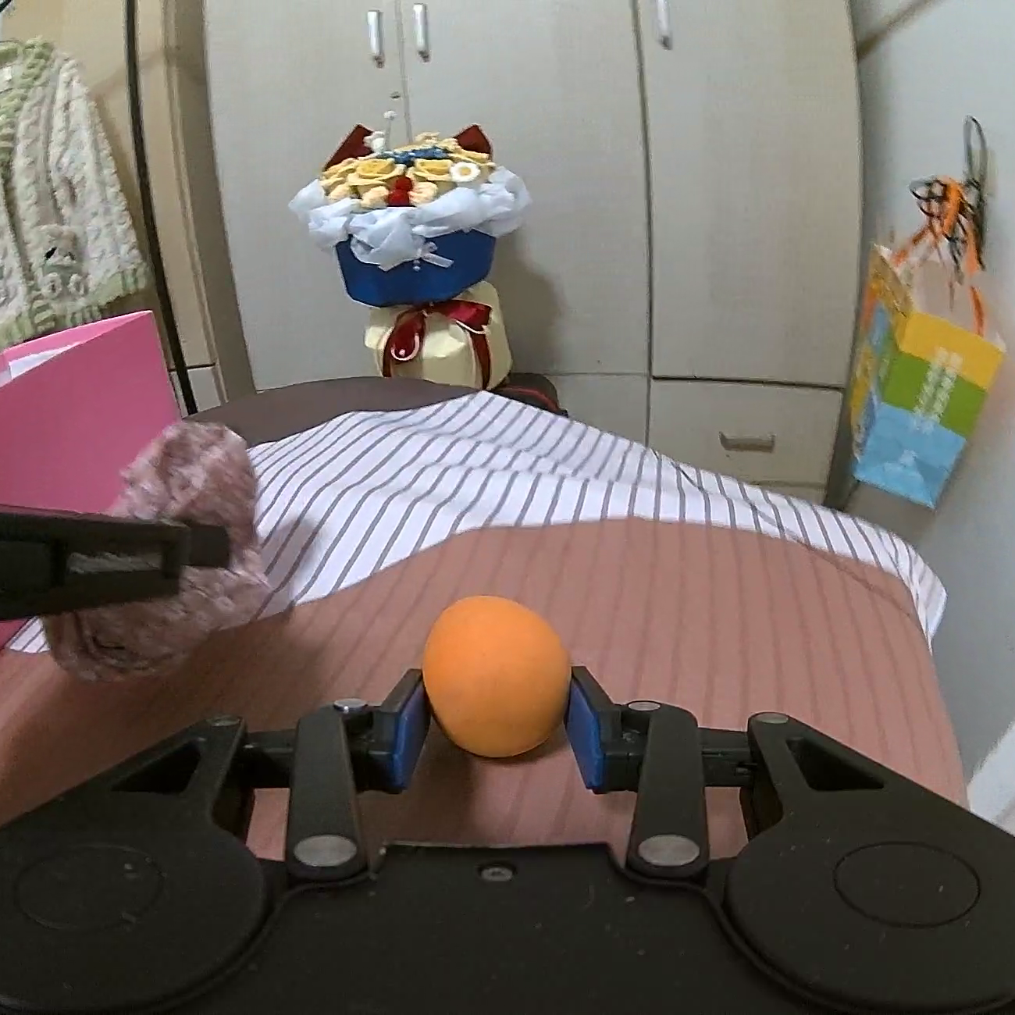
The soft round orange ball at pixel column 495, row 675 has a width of three centimetres.
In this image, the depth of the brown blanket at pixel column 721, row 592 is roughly twenty-two centimetres.
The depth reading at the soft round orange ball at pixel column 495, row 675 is twelve centimetres.
